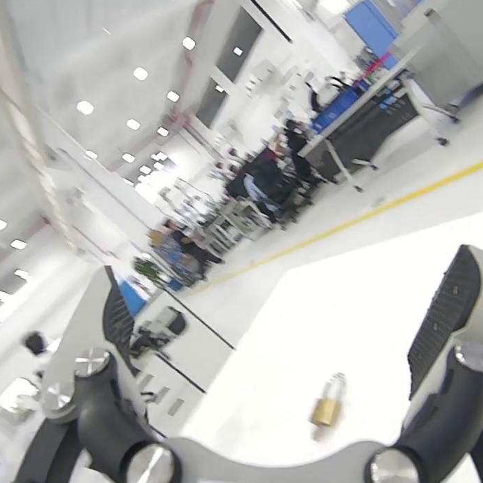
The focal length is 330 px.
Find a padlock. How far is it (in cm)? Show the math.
Pixel: (326, 409)
Opposite edges: (320, 427), (340, 373)
Span in the image = √((340 − 320)² + (427 − 373)²) = 58 px
Real span ≈ 7.9 cm
Depth = focal length × real span / span in the image = 330 × 7.9 / 58 = 44.9 cm
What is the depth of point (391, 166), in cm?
322.0
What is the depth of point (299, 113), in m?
4.650
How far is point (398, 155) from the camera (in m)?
3.295
